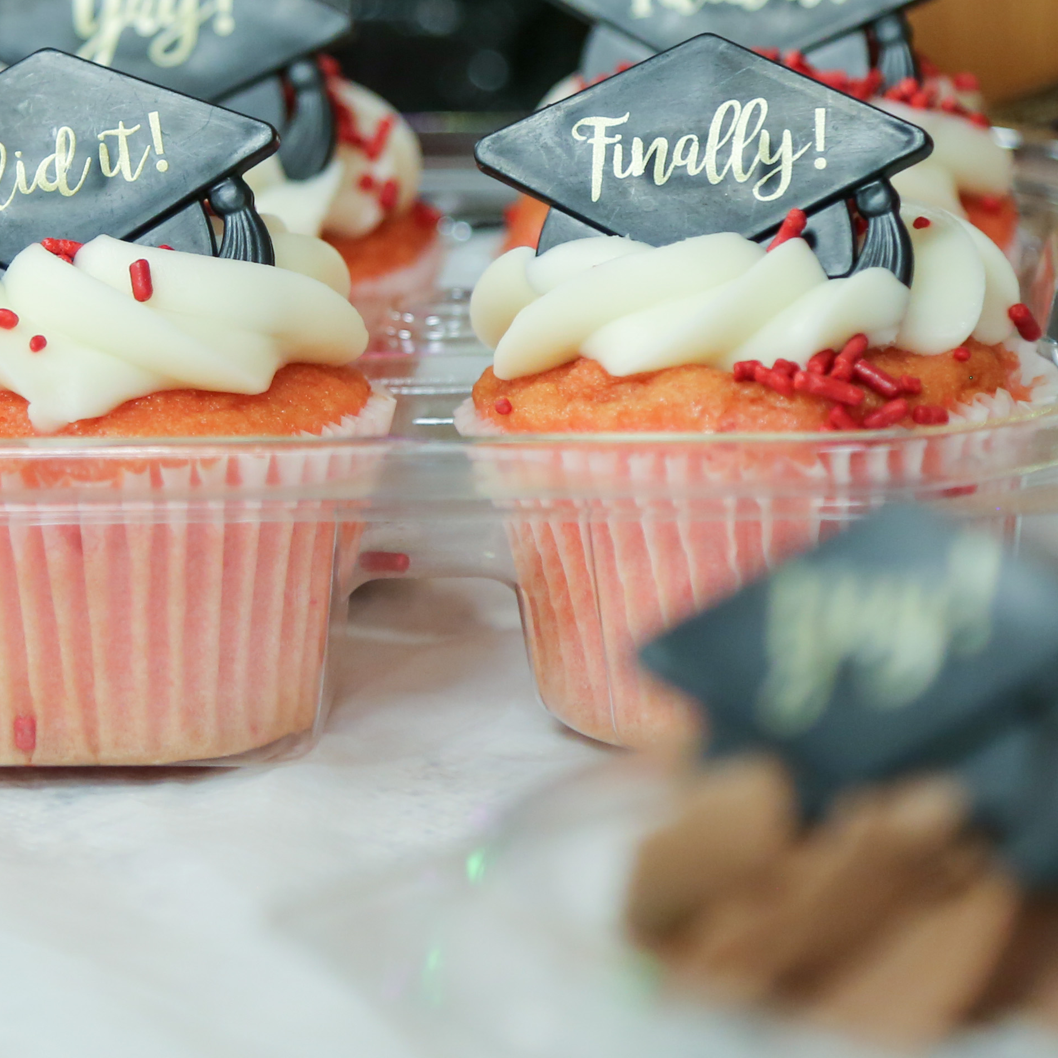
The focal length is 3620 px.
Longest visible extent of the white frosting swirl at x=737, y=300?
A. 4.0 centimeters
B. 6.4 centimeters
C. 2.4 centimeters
B
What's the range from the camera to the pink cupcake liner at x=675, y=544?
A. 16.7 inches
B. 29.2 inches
A
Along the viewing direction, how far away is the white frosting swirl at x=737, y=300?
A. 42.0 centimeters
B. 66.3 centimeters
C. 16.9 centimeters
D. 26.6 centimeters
A
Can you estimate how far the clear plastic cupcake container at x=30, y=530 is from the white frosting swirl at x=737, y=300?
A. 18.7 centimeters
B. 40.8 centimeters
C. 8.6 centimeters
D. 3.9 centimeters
C
